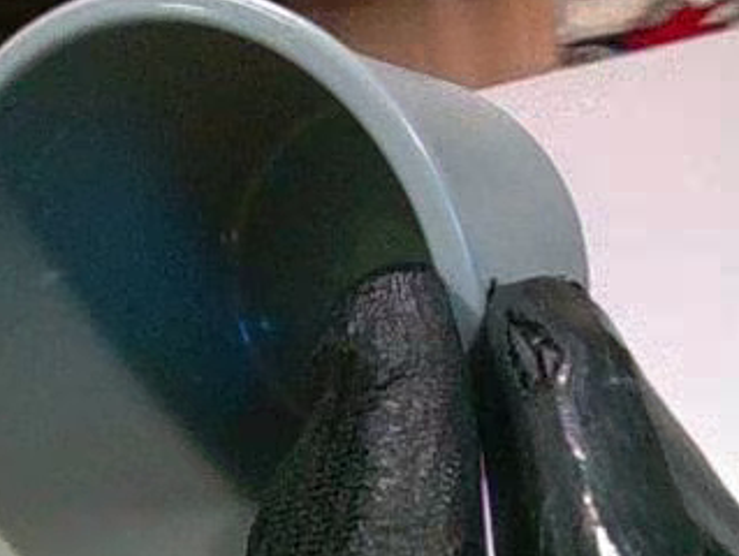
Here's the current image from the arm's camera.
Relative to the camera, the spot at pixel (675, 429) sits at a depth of 7.0 cm.
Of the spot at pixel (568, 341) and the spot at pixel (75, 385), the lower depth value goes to the spot at pixel (568, 341).
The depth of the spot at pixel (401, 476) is 6.4 cm.
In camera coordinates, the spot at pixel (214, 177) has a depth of 15.9 cm.
